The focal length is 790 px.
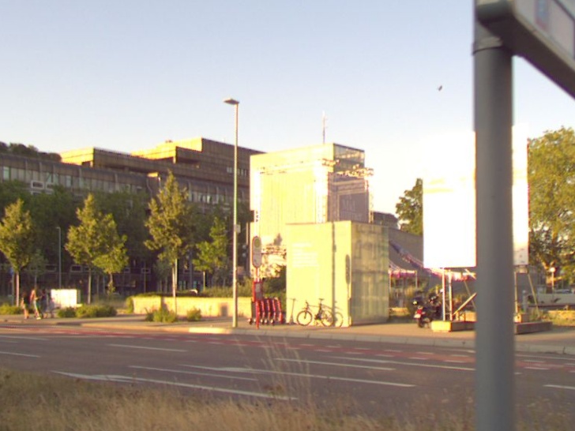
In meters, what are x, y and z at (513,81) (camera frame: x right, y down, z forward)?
(1.08, -0.62, 3.85)

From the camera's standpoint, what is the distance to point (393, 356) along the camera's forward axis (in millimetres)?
19335

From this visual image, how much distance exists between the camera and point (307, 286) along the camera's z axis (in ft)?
108

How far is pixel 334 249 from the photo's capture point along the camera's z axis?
106 ft

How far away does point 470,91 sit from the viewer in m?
3.91

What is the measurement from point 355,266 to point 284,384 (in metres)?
20.5

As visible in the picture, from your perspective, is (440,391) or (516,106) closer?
(516,106)

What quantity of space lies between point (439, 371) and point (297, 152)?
180ft

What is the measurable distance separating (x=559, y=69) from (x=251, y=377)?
9.26m

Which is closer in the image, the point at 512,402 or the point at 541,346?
the point at 512,402

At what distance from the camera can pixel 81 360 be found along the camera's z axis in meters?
15.7

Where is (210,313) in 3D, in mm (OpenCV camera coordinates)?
(-4053, 5000, 40867)

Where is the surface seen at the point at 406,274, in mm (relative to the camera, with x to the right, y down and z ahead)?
(9184, 4446, 61010)

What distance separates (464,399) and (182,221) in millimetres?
27758

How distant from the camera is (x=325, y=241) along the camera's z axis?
32.5 metres

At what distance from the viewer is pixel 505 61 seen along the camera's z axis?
389 cm

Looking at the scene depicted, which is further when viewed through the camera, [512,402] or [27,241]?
[27,241]

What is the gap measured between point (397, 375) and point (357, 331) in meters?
16.5

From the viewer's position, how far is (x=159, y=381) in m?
11.5

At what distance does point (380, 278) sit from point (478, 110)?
2994 centimetres

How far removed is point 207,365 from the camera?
15177 mm

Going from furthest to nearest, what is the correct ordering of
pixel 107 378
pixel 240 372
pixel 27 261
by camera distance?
pixel 27 261 > pixel 240 372 > pixel 107 378

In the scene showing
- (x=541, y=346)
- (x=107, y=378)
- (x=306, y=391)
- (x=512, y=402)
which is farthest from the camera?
(x=541, y=346)
